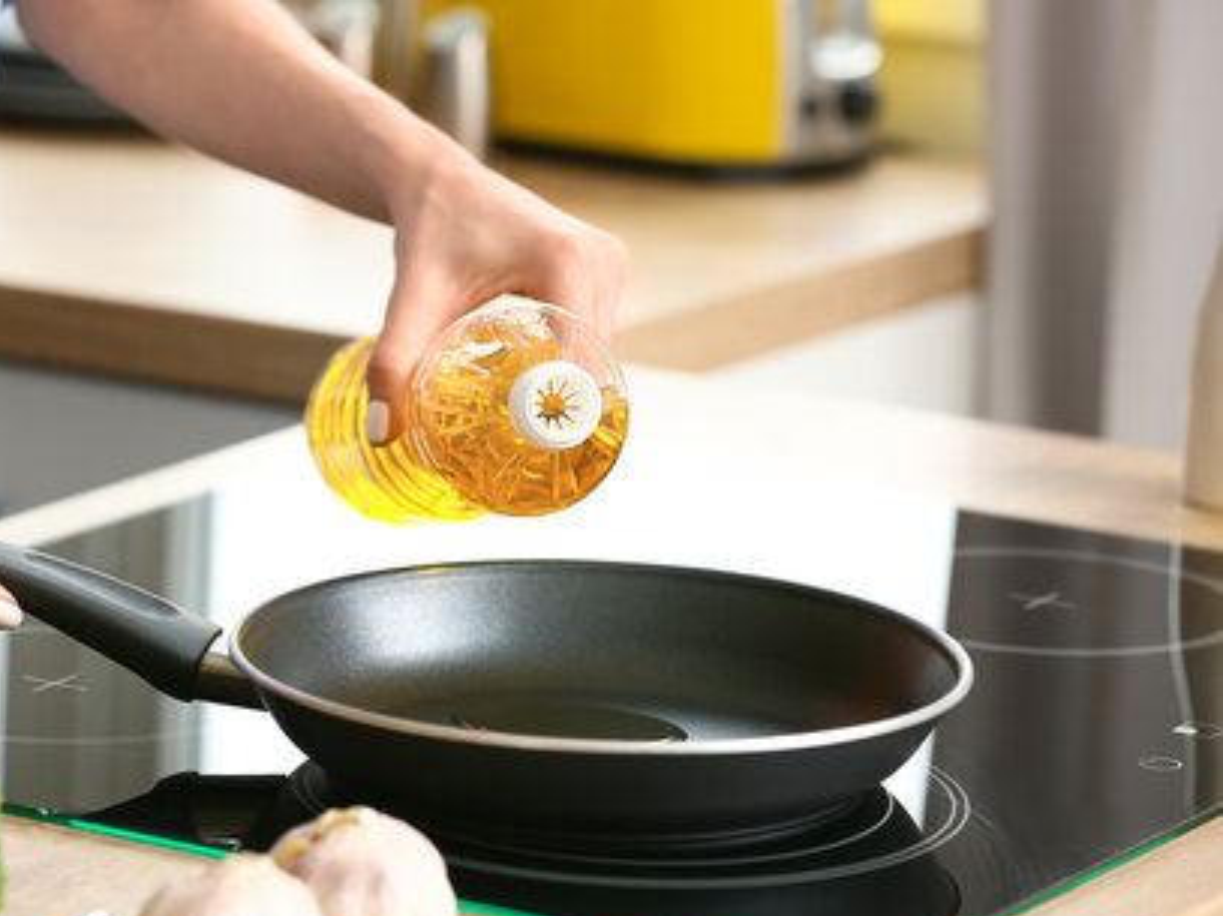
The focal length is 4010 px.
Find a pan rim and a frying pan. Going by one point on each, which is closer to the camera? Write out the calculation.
Pan rim: pixel (620, 746), depth ≈ 128.1 cm
Frying pan: pixel (548, 689), depth ≈ 150.5 cm
Depths: 128.1 < 150.5
Answer: pan rim
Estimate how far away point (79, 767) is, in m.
1.436
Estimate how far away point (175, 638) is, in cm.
145.0
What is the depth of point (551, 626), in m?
1.524
